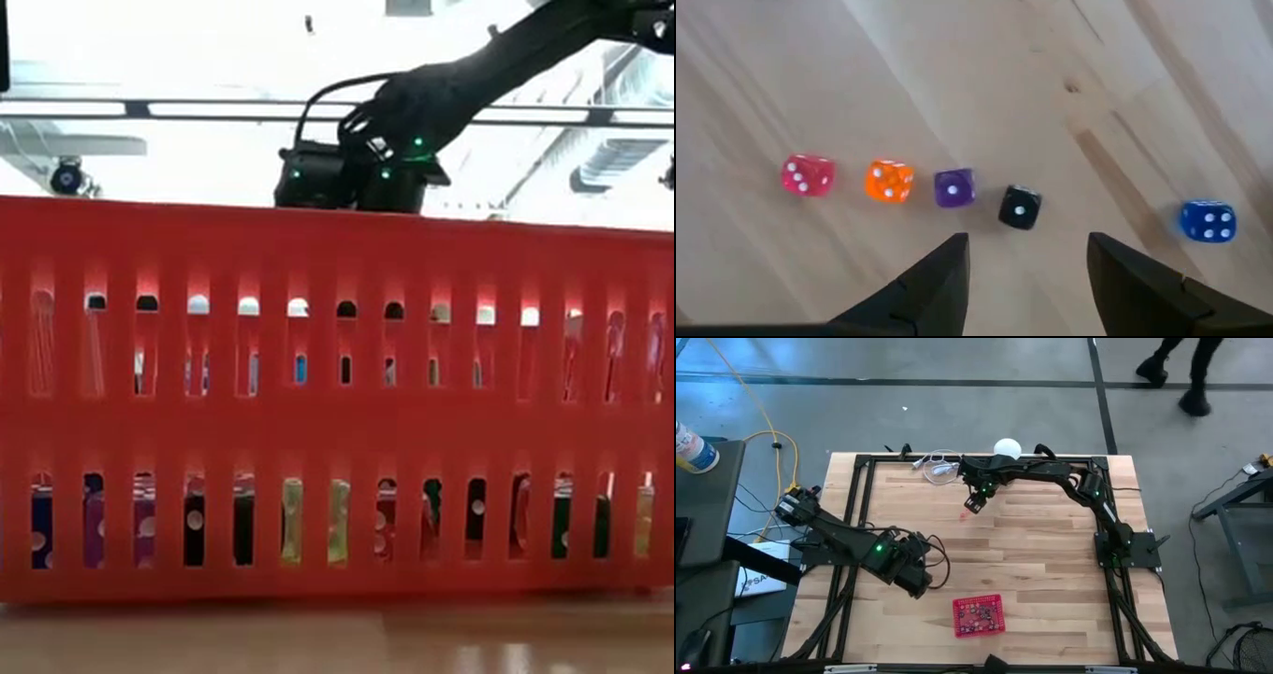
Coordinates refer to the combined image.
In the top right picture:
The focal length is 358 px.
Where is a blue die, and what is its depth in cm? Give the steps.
Position in the image: (1207, 222)
Endpoints: (1206, 200), (1206, 241)
Size in the image = 241 - 200 = 41 px
Actual size ≈ 1.6 cm
Distance from the camera = focal length · actual size / size in the image = 358 · 1.6 / 41 = 14.0 cm
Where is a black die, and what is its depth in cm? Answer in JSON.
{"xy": [1019, 207], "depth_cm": 13.2}
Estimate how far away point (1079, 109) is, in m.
0.14
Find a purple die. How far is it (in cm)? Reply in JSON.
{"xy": [952, 189], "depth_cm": 13.1}
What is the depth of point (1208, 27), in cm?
13.2
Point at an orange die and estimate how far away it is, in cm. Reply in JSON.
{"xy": [889, 181], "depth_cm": 13.2}
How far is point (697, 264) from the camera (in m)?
0.15
